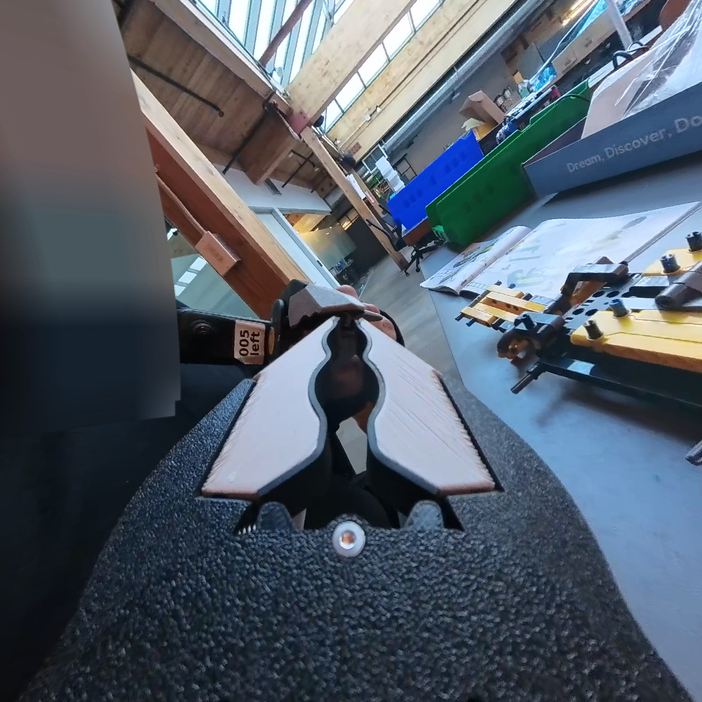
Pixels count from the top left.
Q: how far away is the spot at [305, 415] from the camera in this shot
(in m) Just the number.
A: 0.08
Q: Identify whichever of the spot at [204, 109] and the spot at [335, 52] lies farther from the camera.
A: spot at [335, 52]
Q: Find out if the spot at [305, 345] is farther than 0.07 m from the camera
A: Yes
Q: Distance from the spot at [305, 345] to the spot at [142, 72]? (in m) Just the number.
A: 4.37
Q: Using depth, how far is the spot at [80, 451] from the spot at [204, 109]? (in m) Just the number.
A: 5.09
